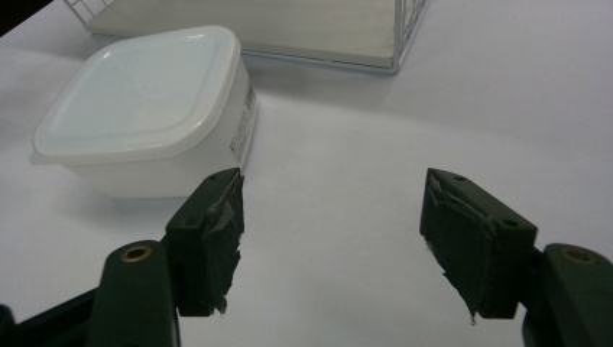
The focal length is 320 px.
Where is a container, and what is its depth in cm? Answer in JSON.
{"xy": [145, 126], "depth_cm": 17.6}
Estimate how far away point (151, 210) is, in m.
0.23
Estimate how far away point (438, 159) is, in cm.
20.1
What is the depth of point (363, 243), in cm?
18.1
